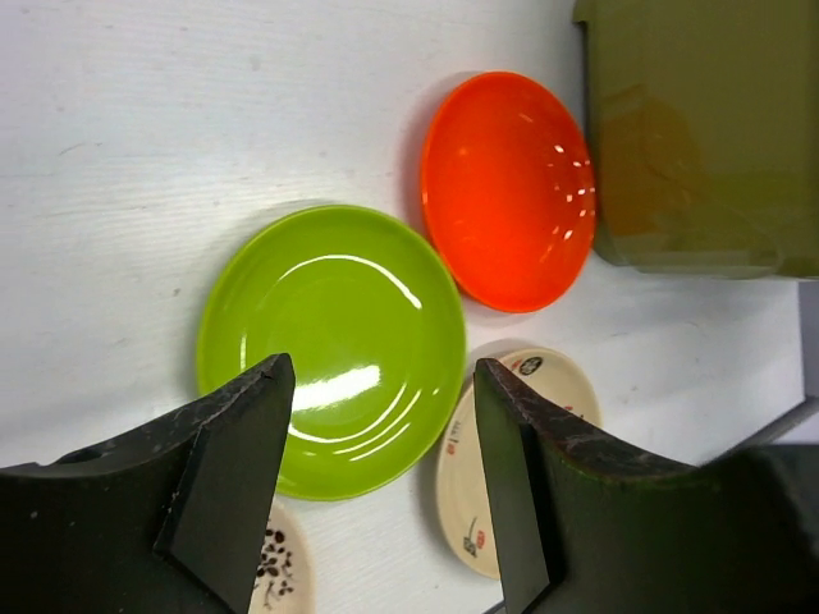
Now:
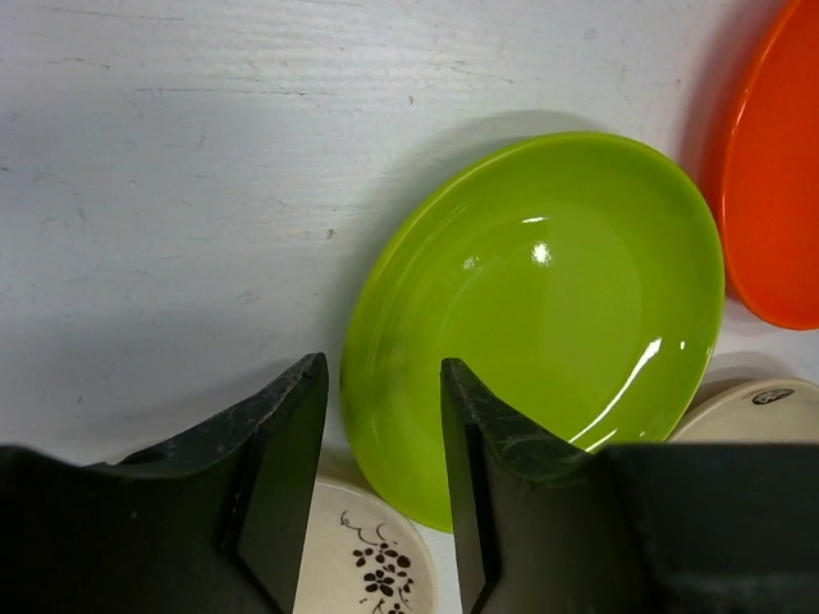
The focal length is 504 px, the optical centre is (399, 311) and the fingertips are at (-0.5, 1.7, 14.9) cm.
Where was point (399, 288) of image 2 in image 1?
[229, 319]
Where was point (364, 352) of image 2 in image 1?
[209, 367]
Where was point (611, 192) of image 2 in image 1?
[362, 241]
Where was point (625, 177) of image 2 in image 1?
[367, 230]
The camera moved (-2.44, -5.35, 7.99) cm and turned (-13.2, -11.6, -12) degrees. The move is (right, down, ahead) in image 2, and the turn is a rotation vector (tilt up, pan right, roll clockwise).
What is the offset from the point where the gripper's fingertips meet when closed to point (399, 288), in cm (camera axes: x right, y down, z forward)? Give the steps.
Same point in image 1: (229, 319)
Lens distortion: small
With the camera's turn undone = (229, 319) rotated by (13.2, 11.6, 12) degrees = (347, 179)
Shift in y = 179 - 288 = -109 px
Pixels from centre = 179 - 311 = -132 px
Depth = (focal length · move down - pixels from centre · move ahead) / shift = (504 · (-5.35) - (-132) · 7.99) / (-109) = (-2696.4 - (-1054.68)) / (-109) = -1641.72 / (-109) = 15.1 cm
Right of the camera = (x - centre x) · depth / focal length = (399 - 399) · 15.1 / 504 = 0.0 cm
Down from the camera = (y - centre y) · depth / focal length = (288 - 311) · 15.1 / 504 = -0.7 cm
Offset = (right, down, depth) - fingertips = (0.0, -0.7, 15.1) - (-0.5, 1.7, 14.9) = (0.5, -2.4, 0.2) cm
If I closed now, would that point be between the fingertips? no
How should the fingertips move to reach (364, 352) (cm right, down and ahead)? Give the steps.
Same point in image 1: (209, 367)
Lens distortion: small
With the camera's turn undone = (209, 367) rotated by (13.2, 11.6, 12) degrees = (322, 222)
Shift in y = 222 - 352 = -130 px
Pixels from centre = 222 - 311 = -89 px
Depth = (focal length · move down - pixels from centre · move ahead) / shift = (504 · (-5.35) - (-89) · 7.99) / (-130) = (-2696.4 - (-711.11)) / (-130) = -1985.29 / (-130) = 15.3 cm
Right of the camera = (x - centre x) · depth / focal length = (364 - 399) · 15.3 / 504 = -1.1 cm
Down from the camera = (y - centre y) · depth / focal length = (352 - 311) · 15.3 / 504 = 1.2 cm
Offset = (right, down, depth) - fingertips = (-1.1, 1.2, 15.3) - (-0.5, 1.7, 14.9) = (-0.6, -0.5, 0.4) cm
If I closed now, would that point be between the fingertips? maybe
